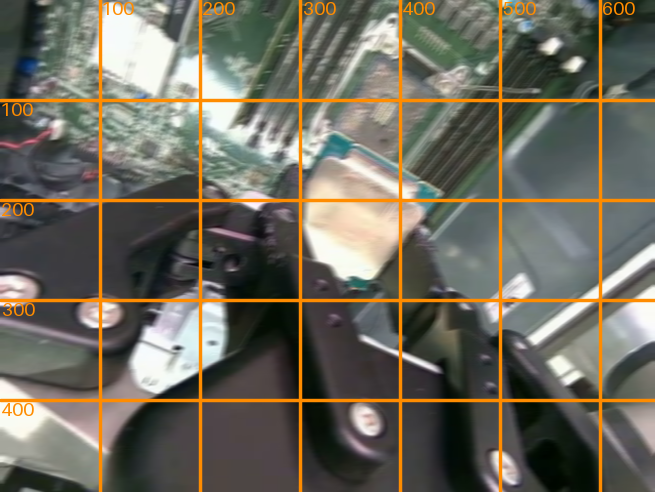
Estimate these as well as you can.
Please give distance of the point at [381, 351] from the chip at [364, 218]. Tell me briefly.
Best guess: 0.064 m.
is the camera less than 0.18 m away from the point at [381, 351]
Yes.
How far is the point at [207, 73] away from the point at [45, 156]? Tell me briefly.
0.140 m
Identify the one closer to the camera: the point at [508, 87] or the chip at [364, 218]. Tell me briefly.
Looks like the chip at [364, 218].
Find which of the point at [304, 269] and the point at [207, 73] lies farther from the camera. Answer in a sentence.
The more distant is the point at [207, 73].
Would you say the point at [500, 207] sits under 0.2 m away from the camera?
No.
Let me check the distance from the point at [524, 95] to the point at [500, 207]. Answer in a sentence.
I get 0.076 m.
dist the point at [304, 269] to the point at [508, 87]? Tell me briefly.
Looks like 0.244 m.
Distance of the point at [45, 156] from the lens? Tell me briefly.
Looks like 0.296 m.
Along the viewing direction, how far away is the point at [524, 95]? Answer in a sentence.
The point at [524, 95] sits about 0.270 m away.
